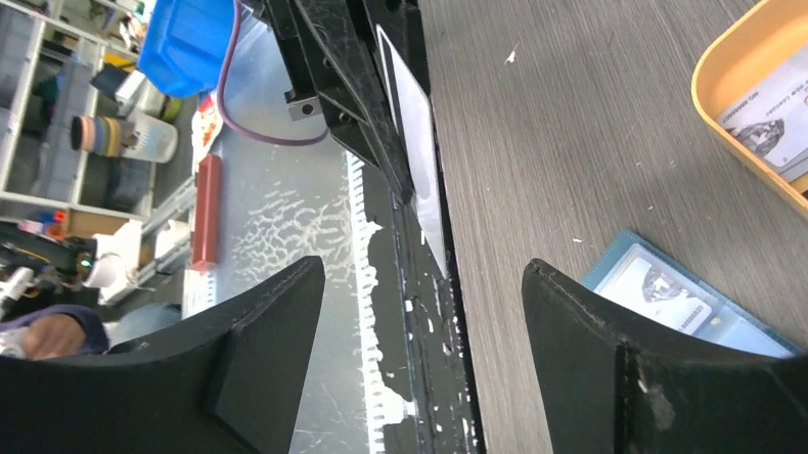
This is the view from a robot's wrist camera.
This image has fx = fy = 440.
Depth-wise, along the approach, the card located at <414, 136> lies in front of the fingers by 54 mm.
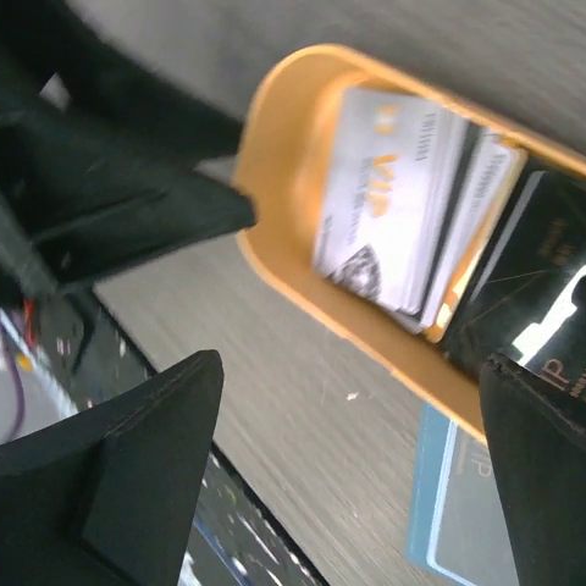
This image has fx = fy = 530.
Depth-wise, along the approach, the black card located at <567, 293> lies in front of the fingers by 40 mm.
